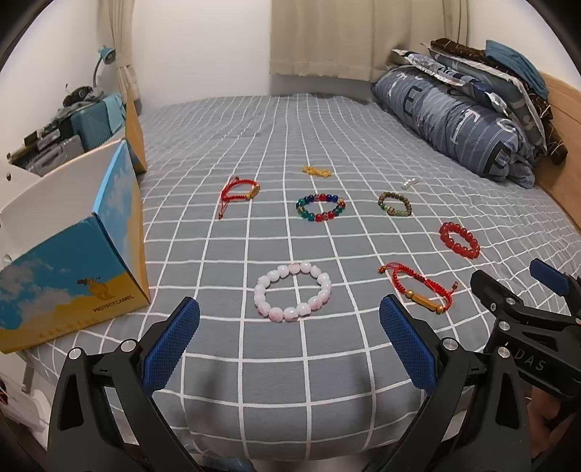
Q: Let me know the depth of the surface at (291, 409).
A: 12.4 cm
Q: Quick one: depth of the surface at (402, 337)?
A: 8.1 cm
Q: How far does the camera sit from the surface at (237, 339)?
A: 16.4 cm
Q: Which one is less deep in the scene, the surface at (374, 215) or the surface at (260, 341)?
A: The surface at (260, 341)
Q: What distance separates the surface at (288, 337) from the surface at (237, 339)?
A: 4.2 cm
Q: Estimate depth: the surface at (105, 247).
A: 13.1 cm
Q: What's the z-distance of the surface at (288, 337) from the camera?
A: 16.7 cm
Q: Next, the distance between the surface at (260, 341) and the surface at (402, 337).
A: 11.6 cm
